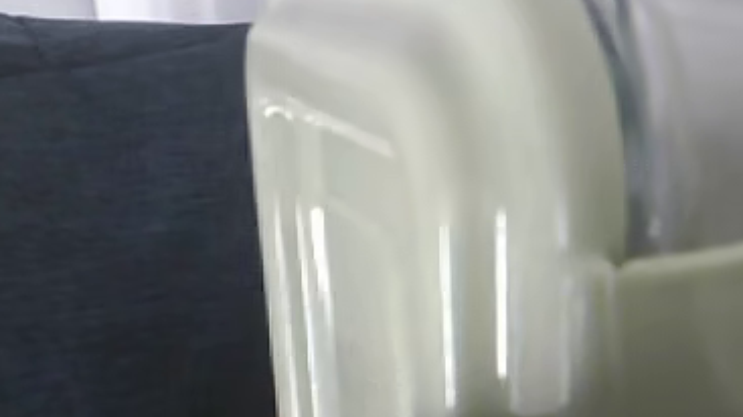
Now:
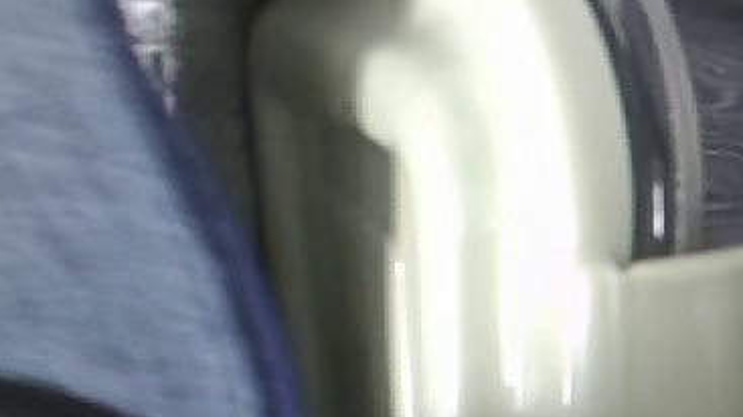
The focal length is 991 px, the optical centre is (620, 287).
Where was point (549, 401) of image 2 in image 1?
moved
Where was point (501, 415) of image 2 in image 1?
moved
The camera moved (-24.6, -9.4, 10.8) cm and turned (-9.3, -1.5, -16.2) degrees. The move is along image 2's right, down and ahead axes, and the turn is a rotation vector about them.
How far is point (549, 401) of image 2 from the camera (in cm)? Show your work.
Match in image 1: it moved, so can't triangulate
Depth by eye ≈ 9.3 cm
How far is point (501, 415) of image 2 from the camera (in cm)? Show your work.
Match in image 1: it moved, so can't triangulate
Depth by eye ≈ 9.6 cm
